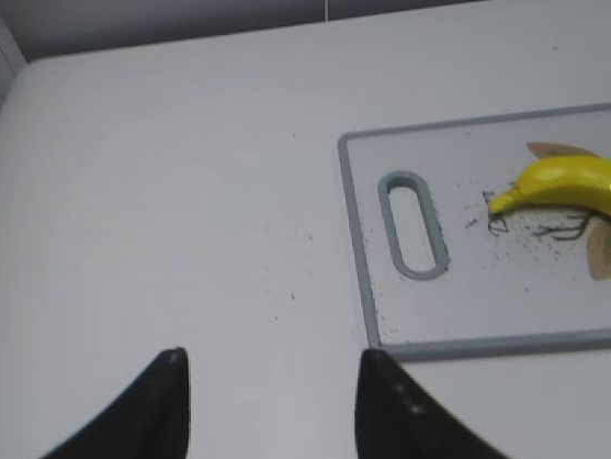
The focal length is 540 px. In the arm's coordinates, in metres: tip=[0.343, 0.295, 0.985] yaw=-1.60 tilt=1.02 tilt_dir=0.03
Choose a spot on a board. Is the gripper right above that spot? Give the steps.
Board: pixel (359, 243)
Going straight down, the gripper lands: below the image
Error right in the image ≈ 0.052 m
Error up in the image ≈ 0.216 m
Image right, in the arm's axes = (cos(yaw), sin(yaw)) = (cos(-1.60), sin(-1.60)) = (-0.029, -1.000)
Image up, in the arm's axes = (-sin(yaw), cos(yaw)) = (1.000, -0.029)
Move = error right × image right + error up × image up = 0.052 × (-0.029, -1.000) + 0.216 × (1.000, -0.029) = (0.214, -0.058) m
New position = tip + move = (0.343, 0.295) + (0.214, -0.058) = (0.557, 0.237) m
Length of the move = √(0.214² + (-0.058)²) = 0.222 m
Lined up (within 0.02 m)? 0.222 ≥ 0.02, so no
